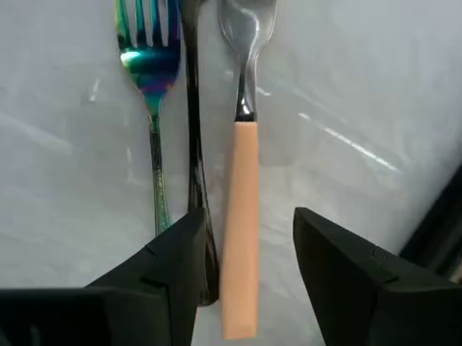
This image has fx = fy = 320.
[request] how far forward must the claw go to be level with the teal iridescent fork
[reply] 3.7 cm
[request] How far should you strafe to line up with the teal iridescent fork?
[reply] left 4.1 cm
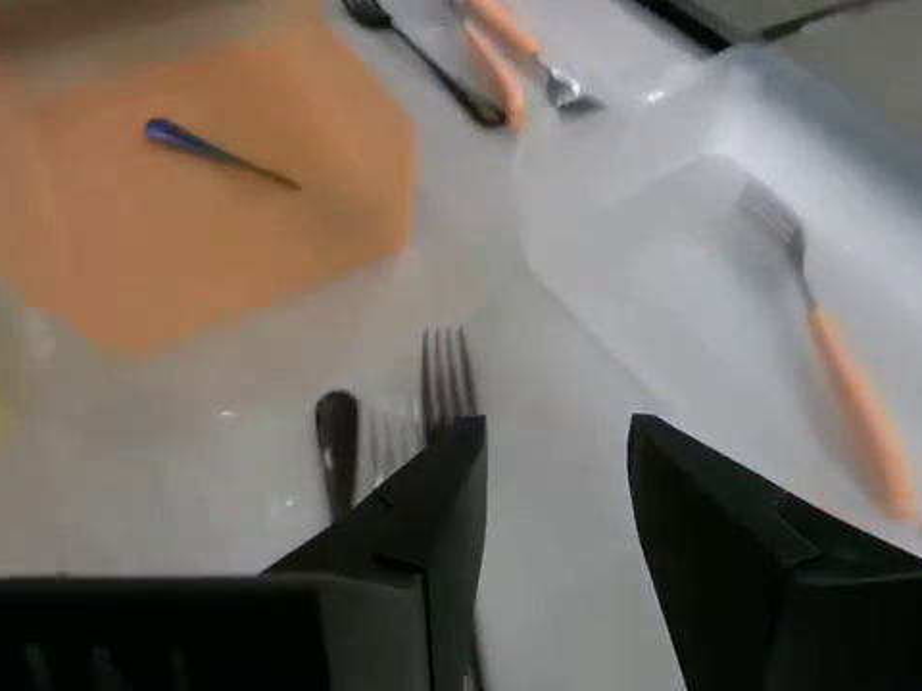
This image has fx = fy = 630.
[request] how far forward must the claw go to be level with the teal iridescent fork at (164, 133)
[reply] 31.4 cm
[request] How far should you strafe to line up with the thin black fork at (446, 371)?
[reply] left 4.3 cm
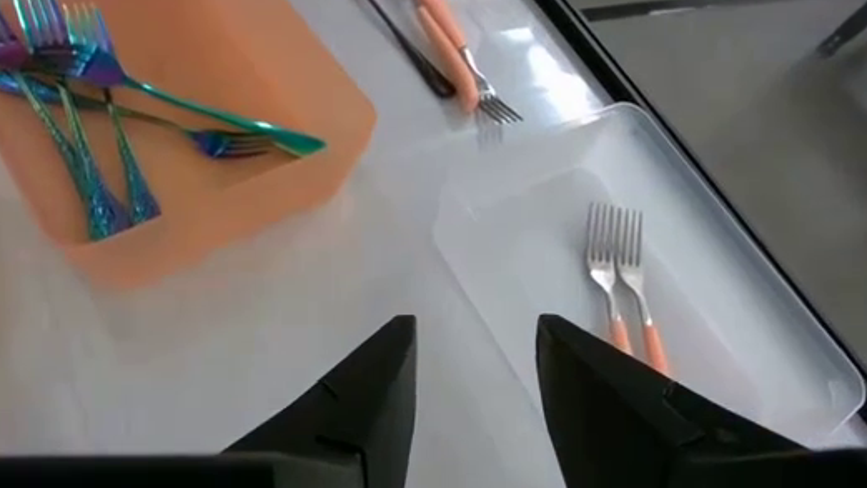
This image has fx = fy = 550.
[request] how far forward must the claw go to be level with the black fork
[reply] 38.4 cm
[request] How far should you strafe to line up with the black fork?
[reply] left 1.6 cm
